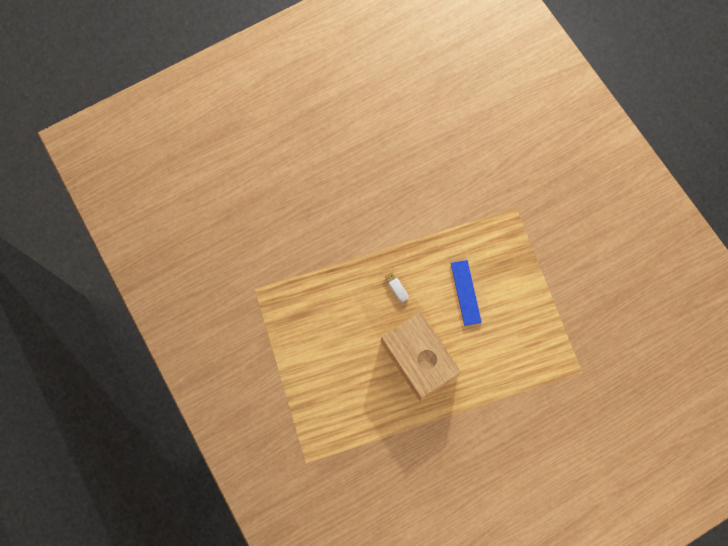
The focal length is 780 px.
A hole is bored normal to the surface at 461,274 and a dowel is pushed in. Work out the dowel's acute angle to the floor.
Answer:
90 degrees
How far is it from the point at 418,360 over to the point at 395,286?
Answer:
12 centimetres
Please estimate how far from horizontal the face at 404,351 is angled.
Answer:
0 degrees
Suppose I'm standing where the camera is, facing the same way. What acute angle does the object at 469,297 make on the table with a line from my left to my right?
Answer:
80 degrees
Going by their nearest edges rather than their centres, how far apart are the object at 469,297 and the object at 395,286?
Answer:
7 centimetres
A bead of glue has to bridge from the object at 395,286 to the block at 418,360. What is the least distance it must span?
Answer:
3 centimetres
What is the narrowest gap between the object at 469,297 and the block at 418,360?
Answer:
5 centimetres
